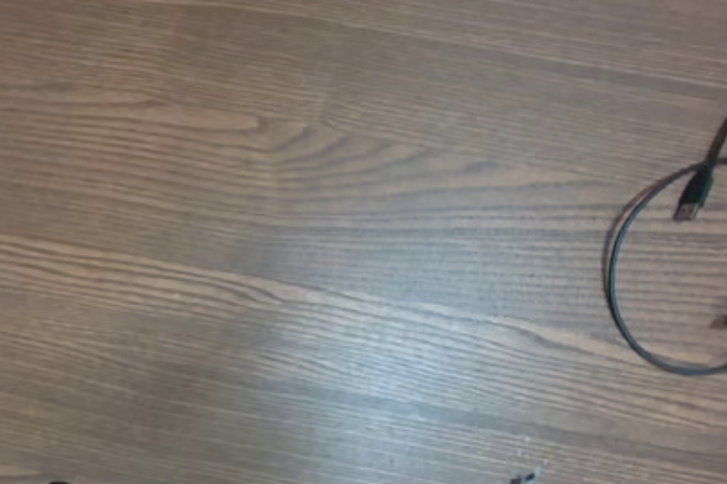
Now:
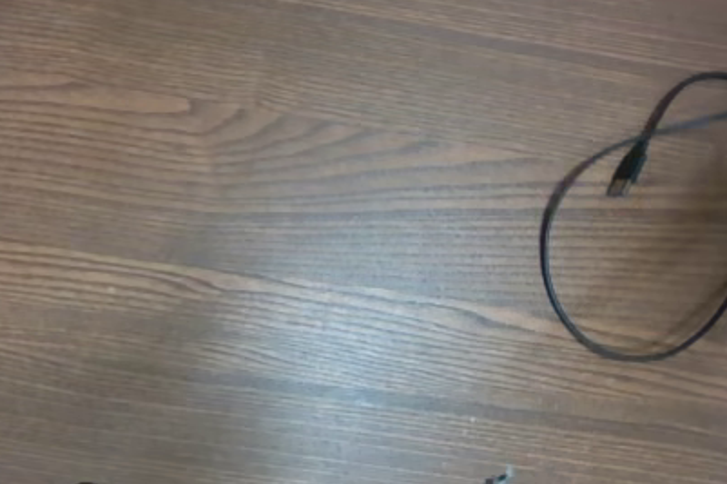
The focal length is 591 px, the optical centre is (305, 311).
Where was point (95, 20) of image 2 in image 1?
[173, 43]
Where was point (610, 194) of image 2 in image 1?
[676, 218]
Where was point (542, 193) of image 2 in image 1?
[604, 215]
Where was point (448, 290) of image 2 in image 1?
[506, 309]
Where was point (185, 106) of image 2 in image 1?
[254, 123]
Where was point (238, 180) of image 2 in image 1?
[302, 195]
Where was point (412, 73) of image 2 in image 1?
[475, 95]
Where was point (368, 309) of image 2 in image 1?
[425, 324]
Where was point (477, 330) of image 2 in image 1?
[534, 350]
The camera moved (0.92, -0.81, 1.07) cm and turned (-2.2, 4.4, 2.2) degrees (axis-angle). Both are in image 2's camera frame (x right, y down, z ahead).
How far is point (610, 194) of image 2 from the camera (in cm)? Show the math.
Match in image 1: (676, 218)
Lens distortion: small
Without the rotation = (676, 218) rotated by (2.2, -4.4, -2.2) degrees = (614, 186)
Parallax in y = 186 − 194 = -8 px, too small to triangulate
Estimated depth ≈ 45.7 cm
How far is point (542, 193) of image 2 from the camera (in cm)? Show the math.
Match in image 1: (604, 215)
Lens distortion: small
Without the rotation = (604, 215) rotated by (2.2, -4.4, -2.2) degrees = (547, 185)
Parallax in y = 185 − 193 = -8 px, too small to triangulate
Estimated depth ≈ 45.2 cm
